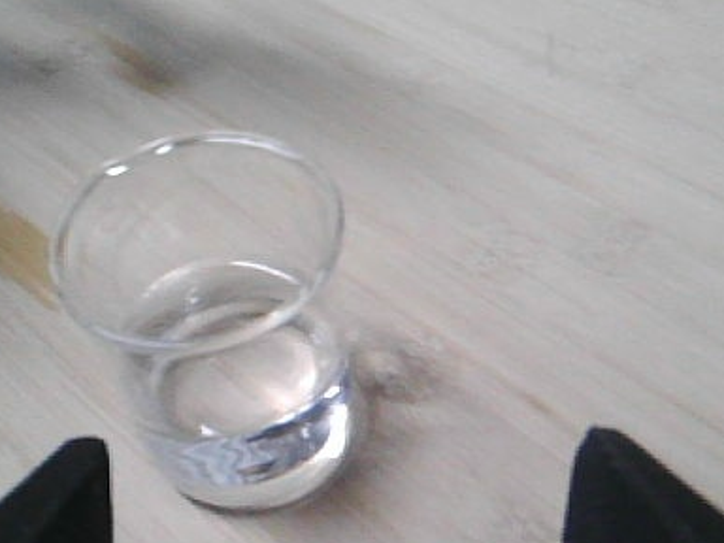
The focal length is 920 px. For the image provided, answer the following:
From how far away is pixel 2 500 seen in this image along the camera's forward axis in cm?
9.5

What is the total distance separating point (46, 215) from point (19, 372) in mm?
52

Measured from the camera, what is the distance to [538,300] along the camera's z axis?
0.210 m

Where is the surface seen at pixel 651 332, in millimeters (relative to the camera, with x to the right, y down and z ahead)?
(63, 13, 202)

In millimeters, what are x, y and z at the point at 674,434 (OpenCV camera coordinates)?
(62, 32, 186)

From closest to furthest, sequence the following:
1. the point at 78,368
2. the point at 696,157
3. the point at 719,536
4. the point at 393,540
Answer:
the point at 719,536, the point at 393,540, the point at 78,368, the point at 696,157

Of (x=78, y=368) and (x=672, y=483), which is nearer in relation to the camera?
(x=672, y=483)

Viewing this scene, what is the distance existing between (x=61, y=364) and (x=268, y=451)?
5.6cm

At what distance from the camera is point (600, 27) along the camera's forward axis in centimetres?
27.6

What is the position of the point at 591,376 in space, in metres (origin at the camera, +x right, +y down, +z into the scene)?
(0.048, 0.022, 0.196)

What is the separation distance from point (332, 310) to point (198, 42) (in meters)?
0.121

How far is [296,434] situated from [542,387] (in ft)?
0.171

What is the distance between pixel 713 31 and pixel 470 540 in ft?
0.577

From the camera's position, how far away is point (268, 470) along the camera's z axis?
18.3 centimetres

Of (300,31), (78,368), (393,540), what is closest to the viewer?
(393,540)

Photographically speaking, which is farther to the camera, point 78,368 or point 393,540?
point 78,368

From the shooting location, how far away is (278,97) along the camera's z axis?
26.5cm

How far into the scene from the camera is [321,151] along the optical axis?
0.246 metres

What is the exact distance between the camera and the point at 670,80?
258mm

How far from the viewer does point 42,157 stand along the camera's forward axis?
259mm

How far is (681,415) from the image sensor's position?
0.619ft

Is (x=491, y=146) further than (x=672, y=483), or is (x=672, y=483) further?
(x=491, y=146)

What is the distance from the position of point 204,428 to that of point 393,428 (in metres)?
0.038
